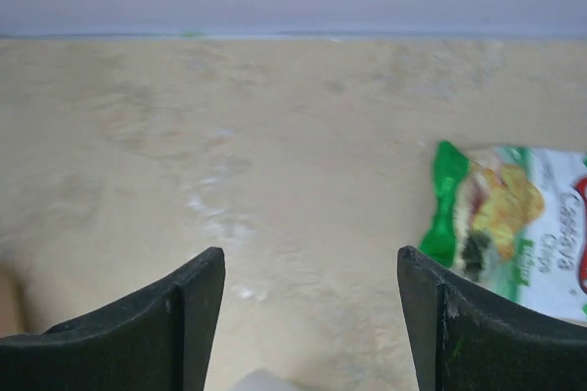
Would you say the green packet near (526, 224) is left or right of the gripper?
right

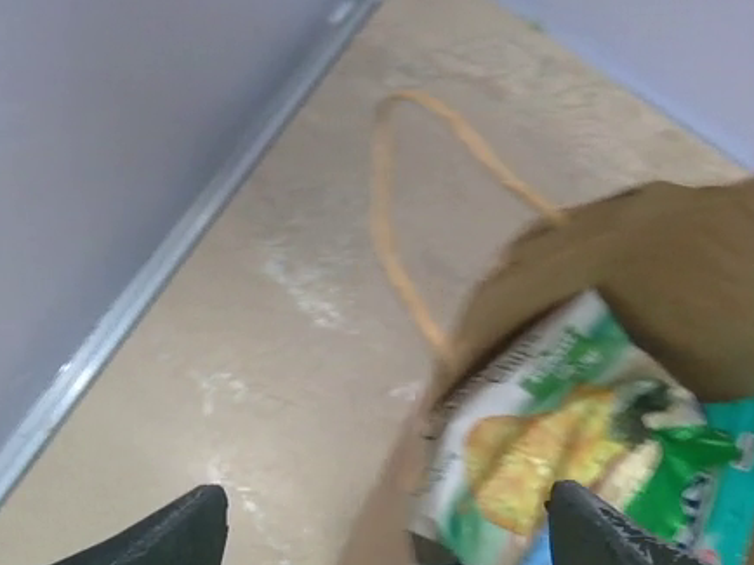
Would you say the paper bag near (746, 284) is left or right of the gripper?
right

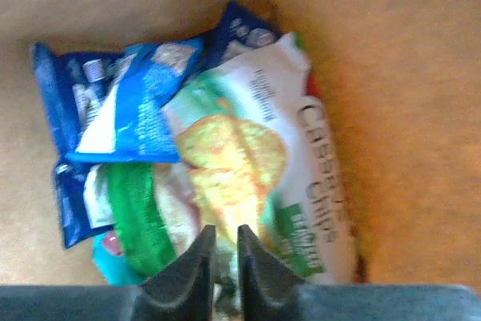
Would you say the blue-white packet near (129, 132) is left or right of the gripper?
left

